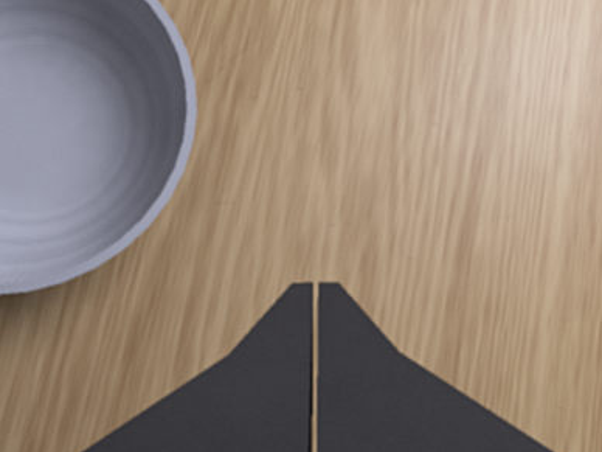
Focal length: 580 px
- the surface at x=393, y=312 forward distance from tips along the gripper's axis: 8 centimeters.
- gripper advance needed to reach the bowl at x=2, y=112: 11 centimeters.
- lateral correction for the bowl: Left.
- end effector line-up move for the surface at x=393, y=312: Right by 3 centimeters and down by 7 centimeters.
